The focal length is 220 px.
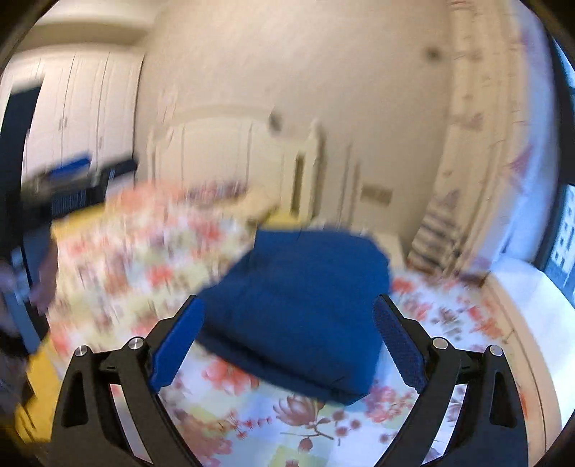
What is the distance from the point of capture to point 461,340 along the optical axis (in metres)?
0.312

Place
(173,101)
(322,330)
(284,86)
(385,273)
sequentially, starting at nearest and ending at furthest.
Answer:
(322,330)
(385,273)
(284,86)
(173,101)

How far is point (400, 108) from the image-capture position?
93.8cm

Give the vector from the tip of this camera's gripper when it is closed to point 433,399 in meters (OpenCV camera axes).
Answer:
(0.042, 0.011, -0.088)

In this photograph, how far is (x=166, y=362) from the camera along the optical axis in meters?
0.068

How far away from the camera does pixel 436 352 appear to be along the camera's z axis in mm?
60

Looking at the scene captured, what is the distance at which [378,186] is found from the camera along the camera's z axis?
3.752 feet

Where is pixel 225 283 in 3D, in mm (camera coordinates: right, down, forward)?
(-89, 66, 306)

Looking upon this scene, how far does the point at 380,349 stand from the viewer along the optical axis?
239mm

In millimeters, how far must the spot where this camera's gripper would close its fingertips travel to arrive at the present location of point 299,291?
160

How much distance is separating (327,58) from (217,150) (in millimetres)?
945

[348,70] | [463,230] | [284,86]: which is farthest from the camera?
[284,86]

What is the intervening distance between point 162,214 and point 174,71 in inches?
65.39

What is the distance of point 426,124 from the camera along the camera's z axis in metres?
0.910

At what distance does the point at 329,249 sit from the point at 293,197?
0.954 metres

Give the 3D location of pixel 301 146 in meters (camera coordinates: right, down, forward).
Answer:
(0.076, -0.510, 1.178)

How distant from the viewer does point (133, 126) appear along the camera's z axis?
172.1 cm

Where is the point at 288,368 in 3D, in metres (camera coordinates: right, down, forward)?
(0.000, 0.147, 0.220)

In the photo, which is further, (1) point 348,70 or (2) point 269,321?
(1) point 348,70

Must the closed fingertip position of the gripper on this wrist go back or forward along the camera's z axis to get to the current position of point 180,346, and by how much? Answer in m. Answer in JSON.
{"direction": "back", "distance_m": 0.047}

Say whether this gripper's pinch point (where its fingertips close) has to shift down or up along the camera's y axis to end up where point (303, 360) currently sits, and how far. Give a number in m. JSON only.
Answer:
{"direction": "down", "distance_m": 0.097}

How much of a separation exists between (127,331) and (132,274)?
16.4 cm

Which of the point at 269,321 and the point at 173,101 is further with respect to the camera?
the point at 173,101

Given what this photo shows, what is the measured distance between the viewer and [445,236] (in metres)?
0.776

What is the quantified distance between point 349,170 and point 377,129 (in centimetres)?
28.7

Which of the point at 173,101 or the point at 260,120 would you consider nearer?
the point at 260,120

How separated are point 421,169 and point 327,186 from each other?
559 mm
